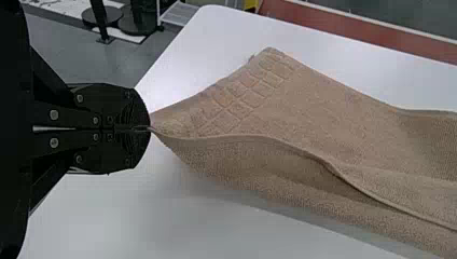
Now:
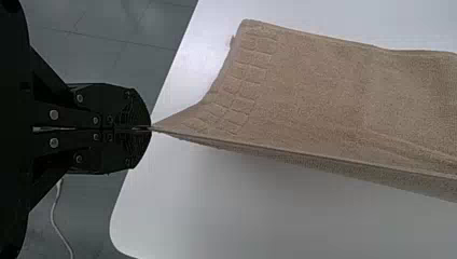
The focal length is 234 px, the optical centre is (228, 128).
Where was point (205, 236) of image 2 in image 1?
out of view
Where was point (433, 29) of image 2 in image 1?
[399, 103]
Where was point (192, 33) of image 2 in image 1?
[155, 71]
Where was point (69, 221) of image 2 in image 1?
out of view
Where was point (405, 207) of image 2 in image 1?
out of view
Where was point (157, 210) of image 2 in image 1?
out of view
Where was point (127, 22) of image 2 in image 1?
[104, 65]
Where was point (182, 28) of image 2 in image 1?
hidden
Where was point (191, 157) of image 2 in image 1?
[117, 216]
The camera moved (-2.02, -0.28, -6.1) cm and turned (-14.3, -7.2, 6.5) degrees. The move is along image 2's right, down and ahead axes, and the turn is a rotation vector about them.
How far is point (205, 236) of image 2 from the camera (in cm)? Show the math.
Match in image 1: out of view, so can't triangulate
Depth ~ 26.5 cm
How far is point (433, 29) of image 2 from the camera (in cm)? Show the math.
Match in image 1: (399, 103)
Lens distortion: small
Corrected for the turn = (399, 103) rotated by (14.3, 7.2, -6.5) degrees = (457, 9)
Parallax in x = 457 - 433 = 24 px
Pixels from centre = 457 - 228 = 229 px
Depth = (focal length * move right - pixels from centre * move ahead) / parallax = (234 * (-2.02) - 229 * (-6.1)) / 24 = (-472.68 - (-1396.9)) / 24 = 924.22 / 24 = 38.5 cm
